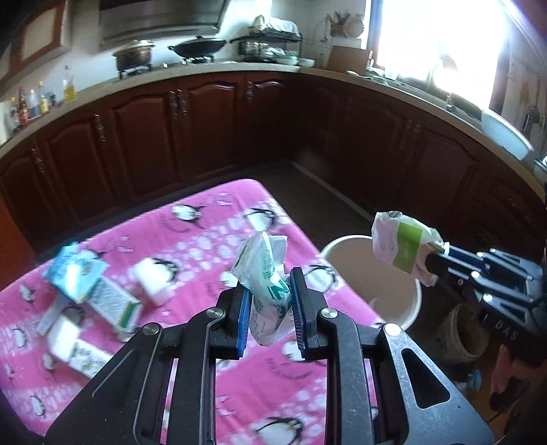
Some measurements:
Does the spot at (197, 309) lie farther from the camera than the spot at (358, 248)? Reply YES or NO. NO.
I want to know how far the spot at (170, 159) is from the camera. 1.05 m.
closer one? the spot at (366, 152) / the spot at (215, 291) The spot at (215, 291).
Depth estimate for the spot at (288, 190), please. 1.40 m.
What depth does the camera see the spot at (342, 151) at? 1.17 m.
